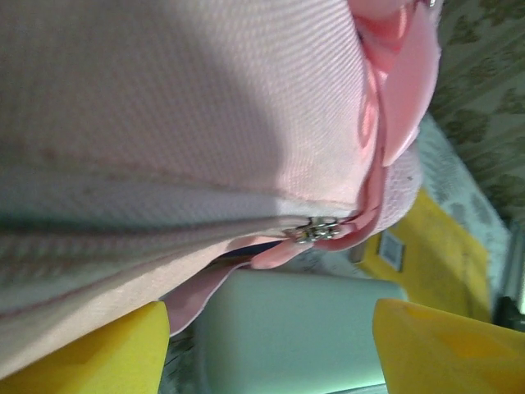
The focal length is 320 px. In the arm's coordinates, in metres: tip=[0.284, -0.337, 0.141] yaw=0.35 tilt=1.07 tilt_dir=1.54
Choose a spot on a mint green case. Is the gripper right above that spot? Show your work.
Mint green case: at (277, 332)
Where the gripper would land: (177, 337)
Gap right in the picture ≈ 0.058 m
Gap up in the picture ≈ 0.004 m
Picture right, in the arm's axes = (cos(yaw), sin(yaw)) = (cos(0.35), sin(0.35)) = (0.939, 0.343)
Picture up, in the arm's axes = (-sin(yaw), cos(yaw)) = (-0.343, 0.939)
Move = gap right × picture right + gap up × picture up = 0.058 × (0.939, 0.343) + 0.004 × (-0.343, 0.939) = (0.053, 0.024) m
Goal = tip + move = (0.284, -0.337) + (0.053, 0.024) = (0.337, -0.313) m
Distance to move = √(0.053² + 0.024²) = 0.058 m
Lined up (within 0.02 m)? 0.058 ≥ 0.02, so no
